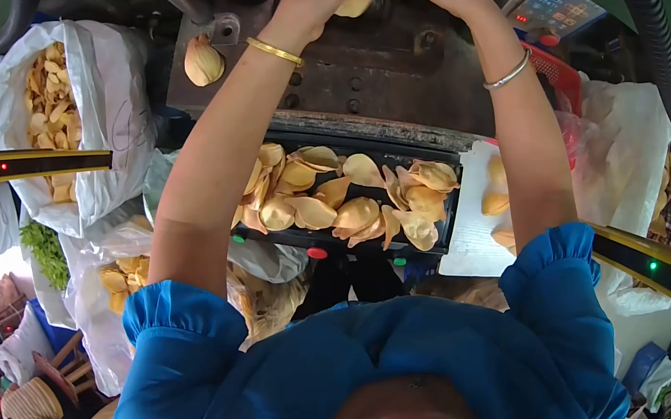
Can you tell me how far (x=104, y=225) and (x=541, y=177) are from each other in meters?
1.06

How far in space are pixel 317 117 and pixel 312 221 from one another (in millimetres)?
187

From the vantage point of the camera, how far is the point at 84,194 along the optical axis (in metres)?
0.38

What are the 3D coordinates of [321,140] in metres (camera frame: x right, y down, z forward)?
(-0.025, -0.122, 0.516)

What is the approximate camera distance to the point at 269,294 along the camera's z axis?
0.81m

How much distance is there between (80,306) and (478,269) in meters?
1.08

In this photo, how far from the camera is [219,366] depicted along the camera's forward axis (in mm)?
176

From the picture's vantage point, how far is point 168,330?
17.7 centimetres

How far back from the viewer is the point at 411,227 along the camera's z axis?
1.775 ft

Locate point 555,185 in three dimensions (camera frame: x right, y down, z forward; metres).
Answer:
(0.217, -0.019, 0.229)

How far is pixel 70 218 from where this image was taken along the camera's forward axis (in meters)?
0.46

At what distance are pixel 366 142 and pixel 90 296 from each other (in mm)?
954

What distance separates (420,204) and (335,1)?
0.36m

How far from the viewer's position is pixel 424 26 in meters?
0.28

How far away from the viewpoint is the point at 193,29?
36.6cm

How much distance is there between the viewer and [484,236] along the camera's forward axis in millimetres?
574

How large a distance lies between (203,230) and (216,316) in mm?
78

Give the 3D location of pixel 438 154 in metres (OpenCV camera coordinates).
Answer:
(0.190, -0.098, 0.510)
